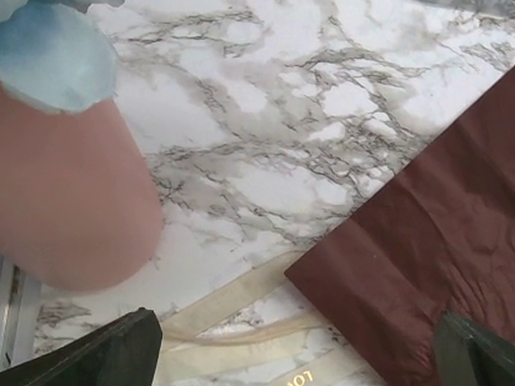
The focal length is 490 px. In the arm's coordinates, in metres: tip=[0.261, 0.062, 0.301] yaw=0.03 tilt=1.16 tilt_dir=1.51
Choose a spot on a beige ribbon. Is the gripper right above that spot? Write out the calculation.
Beige ribbon: at (193, 354)
Spot straight below the gripper: (241, 375)
Gap right in the image ≈ -0.042 m
Gap up in the image ≈ 0.017 m
Image right, in the arm's axes = (cos(yaw), sin(yaw)) = (cos(0.03), sin(0.03)) = (1.000, 0.030)
Image up, in the arm's axes = (-sin(yaw), cos(yaw)) = (-0.030, 1.000)
Move = gap right × image right + gap up × image up = -0.042 × (1.000, 0.030) + 0.017 × (-0.030, 1.000) = (-0.043, 0.016) m
New position = tip + move = (0.261, 0.062) + (-0.043, 0.016) = (0.218, 0.078) m
Length of the move = √((-0.043)² + 0.016²) = 0.046 m
Lined up (within 0.02 m)? 0.046 ≥ 0.02, so no
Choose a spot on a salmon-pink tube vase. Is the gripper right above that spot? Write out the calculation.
Salmon-pink tube vase: at (56, 189)
Spot straight below the gripper: (241, 375)
Gap right in the image ≈ -0.107 m
Gap up in the image ≈ 0.081 m
Image right, in the arm's axes = (cos(yaw), sin(yaw)) = (cos(0.03), sin(0.03)) = (1.000, 0.030)
Image up, in the arm's axes = (-sin(yaw), cos(yaw)) = (-0.030, 1.000)
Move = gap right × image right + gap up × image up = -0.107 × (1.000, 0.030) + 0.081 × (-0.030, 1.000) = (-0.109, 0.078) m
New position = tip + move = (0.261, 0.062) + (-0.109, 0.078) = (0.152, 0.140) m
Length of the move = √((-0.109)² + 0.078²) = 0.134 m
Lined up (within 0.02 m)? 0.134 ≥ 0.02, so no
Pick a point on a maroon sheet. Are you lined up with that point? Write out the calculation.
Maroon sheet: at (506, 229)
Spot straight below the gripper: (241, 375)
Gap right in the image ≈ 0.263 m
Gap up in the image ≈ 0.149 m
Image right, in the arm's axes = (cos(yaw), sin(yaw)) = (cos(0.03), sin(0.03)) = (1.000, 0.030)
Image up, in the arm's axes = (-sin(yaw), cos(yaw)) = (-0.030, 1.000)
Move = gap right × image right + gap up × image up = 0.263 × (1.000, 0.030) + 0.149 × (-0.030, 1.000) = (0.259, 0.157) m
New position = tip + move = (0.261, 0.062) + (0.259, 0.157) = (0.520, 0.219) m
Length of the move = √(0.259² + 0.157²) = 0.303 m
Lined up (within 0.02 m)? 0.303 ≥ 0.02, so no
